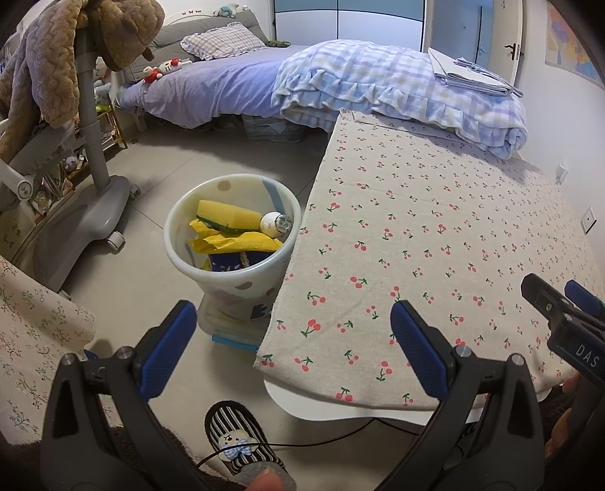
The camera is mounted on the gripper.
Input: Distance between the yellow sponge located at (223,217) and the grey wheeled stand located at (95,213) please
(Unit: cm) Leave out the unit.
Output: 69.7
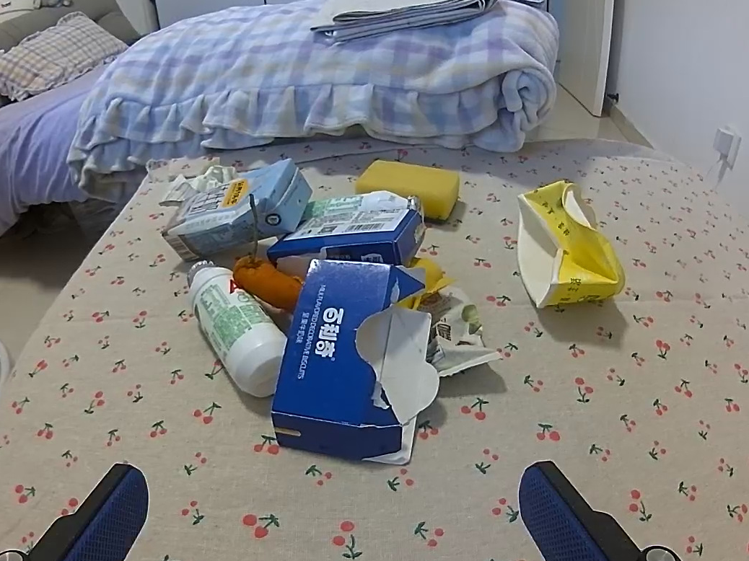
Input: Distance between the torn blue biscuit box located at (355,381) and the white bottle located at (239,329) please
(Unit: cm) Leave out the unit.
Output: 7.6
